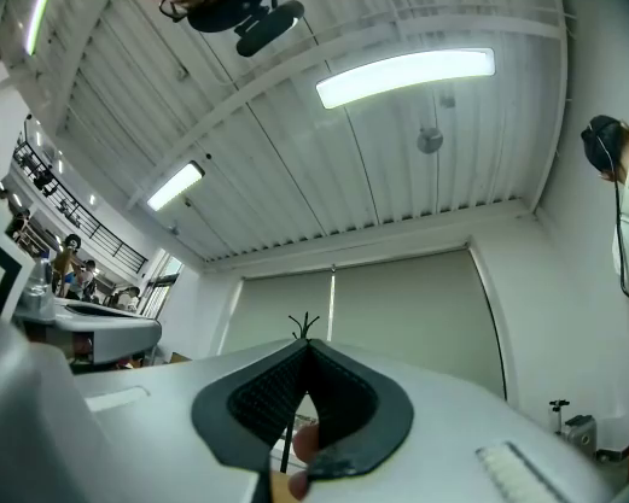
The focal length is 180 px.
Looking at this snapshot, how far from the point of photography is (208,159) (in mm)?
1646

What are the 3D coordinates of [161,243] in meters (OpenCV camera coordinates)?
(-2.813, -0.151, 2.740)

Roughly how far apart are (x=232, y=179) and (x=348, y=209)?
1356 millimetres

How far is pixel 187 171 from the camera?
55.21 inches

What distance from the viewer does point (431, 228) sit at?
5.981 feet

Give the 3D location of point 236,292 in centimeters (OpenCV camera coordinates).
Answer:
(-136.2, 71.9, 297.7)

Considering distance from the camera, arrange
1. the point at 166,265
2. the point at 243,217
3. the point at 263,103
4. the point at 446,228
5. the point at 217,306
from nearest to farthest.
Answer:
the point at 263,103, the point at 446,228, the point at 243,217, the point at 217,306, the point at 166,265

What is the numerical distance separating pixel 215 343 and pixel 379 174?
10.164 feet

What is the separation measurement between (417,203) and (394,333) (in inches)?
55.12

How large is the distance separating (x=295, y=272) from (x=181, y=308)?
8.772ft

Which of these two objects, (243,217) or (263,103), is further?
(243,217)

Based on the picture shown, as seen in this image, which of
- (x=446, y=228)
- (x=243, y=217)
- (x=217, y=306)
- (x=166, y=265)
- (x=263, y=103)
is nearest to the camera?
(x=263, y=103)

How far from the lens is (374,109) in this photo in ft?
3.852

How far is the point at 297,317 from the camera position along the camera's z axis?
2.239 meters

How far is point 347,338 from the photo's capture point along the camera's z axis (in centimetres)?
183.2

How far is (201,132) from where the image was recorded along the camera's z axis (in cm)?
130.4

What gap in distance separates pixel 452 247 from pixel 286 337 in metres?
2.245

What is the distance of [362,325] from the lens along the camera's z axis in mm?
1847

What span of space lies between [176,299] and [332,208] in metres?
3.957

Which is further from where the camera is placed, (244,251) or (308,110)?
(244,251)

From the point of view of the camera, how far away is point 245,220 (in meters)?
2.383

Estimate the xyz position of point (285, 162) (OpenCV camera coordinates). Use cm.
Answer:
(-27.7, -86.7, 164.6)

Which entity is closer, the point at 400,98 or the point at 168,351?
the point at 400,98
